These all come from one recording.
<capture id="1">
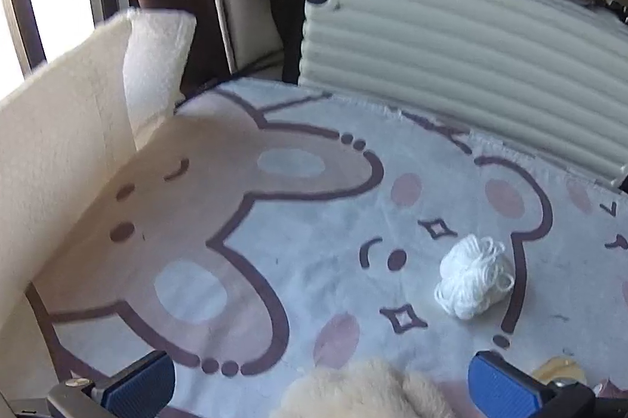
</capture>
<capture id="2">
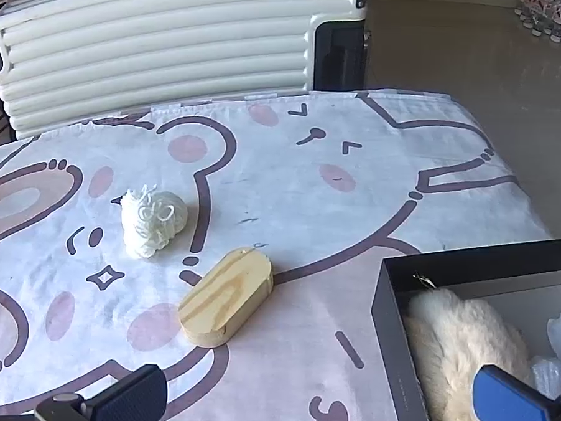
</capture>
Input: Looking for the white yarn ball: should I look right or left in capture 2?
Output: left
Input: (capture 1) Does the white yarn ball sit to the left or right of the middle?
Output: right
